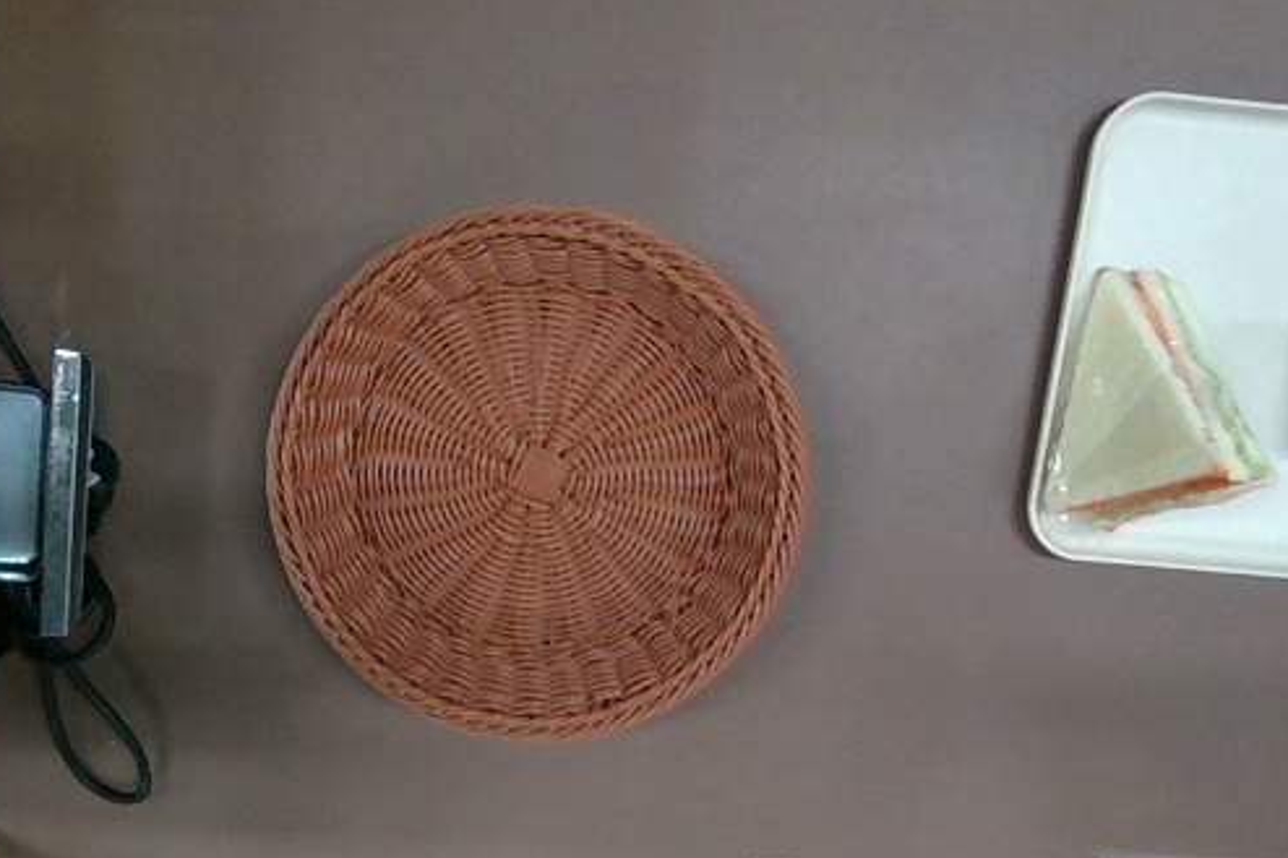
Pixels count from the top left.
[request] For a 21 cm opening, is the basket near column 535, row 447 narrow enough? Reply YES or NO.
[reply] NO
